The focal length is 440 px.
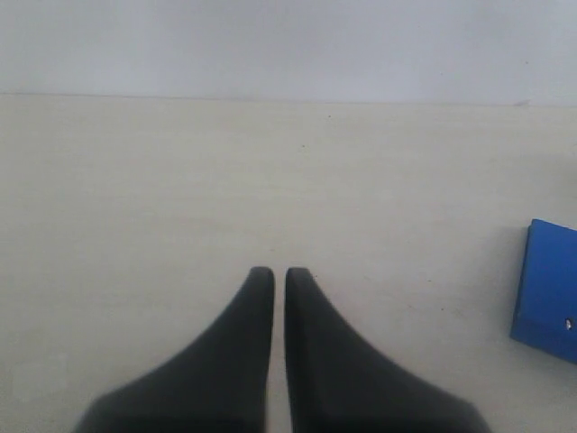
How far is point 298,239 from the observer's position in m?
0.415

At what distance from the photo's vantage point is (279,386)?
0.300 metres

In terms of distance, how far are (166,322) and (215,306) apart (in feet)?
0.126

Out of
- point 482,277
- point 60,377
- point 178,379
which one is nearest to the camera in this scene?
point 178,379

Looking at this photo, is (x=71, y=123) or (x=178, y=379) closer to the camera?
(x=178, y=379)

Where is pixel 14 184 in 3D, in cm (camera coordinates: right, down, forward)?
(-29.2, -1.3, 48.1)

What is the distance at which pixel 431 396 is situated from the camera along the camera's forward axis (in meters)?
0.060

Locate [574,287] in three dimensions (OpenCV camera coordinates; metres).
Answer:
(0.227, 0.072, 0.354)

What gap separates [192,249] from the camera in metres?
0.401

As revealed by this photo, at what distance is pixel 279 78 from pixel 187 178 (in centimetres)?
24.0

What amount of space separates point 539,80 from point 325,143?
35.2 cm

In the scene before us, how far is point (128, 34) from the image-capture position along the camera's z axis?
0.609m

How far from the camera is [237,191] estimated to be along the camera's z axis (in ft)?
1.559

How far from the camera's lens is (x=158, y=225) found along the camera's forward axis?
0.427 meters

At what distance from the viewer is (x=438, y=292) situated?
368 mm

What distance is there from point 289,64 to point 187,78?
151 mm

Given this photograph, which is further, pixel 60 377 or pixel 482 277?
pixel 482 277

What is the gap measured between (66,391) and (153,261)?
0.123 m

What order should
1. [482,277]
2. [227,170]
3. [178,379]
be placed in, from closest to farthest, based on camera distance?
1. [178,379]
2. [482,277]
3. [227,170]

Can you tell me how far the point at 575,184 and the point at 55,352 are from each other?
0.541m

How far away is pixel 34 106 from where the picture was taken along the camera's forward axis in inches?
24.95

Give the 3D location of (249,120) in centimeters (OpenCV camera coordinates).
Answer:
(-5.2, -10.6, 61.6)

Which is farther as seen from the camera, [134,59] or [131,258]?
[134,59]
